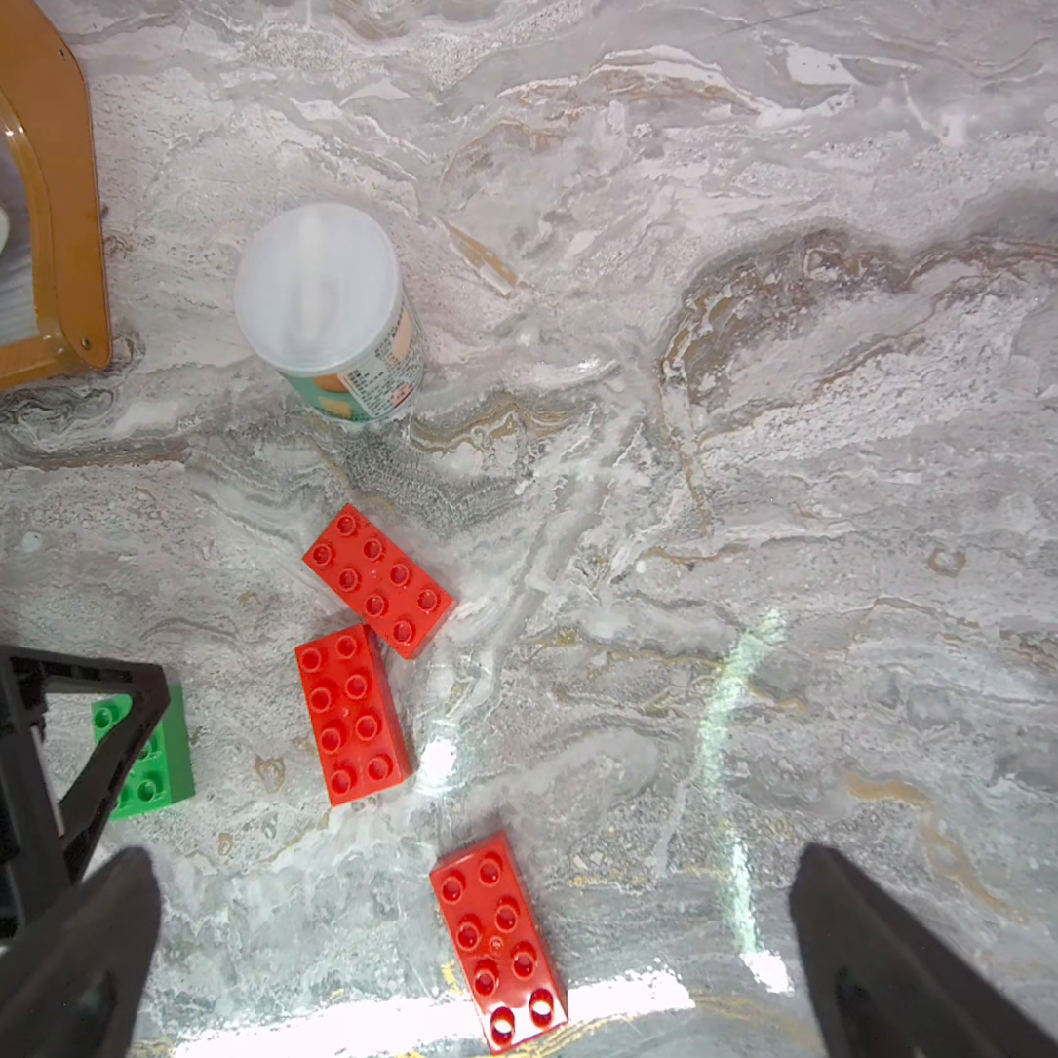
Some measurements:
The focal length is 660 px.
(1) In photo terms, if a rope tied to the green brick at (159, 782) is pulled rightwards, does the green brick at (159, 782) move toward the centre or away from the centre?
Solution: Toward the centre.
(2) Is a small rightward camera yaw a good way to centre the green brick at (159, 782)?
Solution: No.
(3) In standard image coordinates, where y grows downward, which of the green brick at (159, 782) or the red plastic lego brick at (503, 957) has the larger y value?
Solution: The red plastic lego brick.
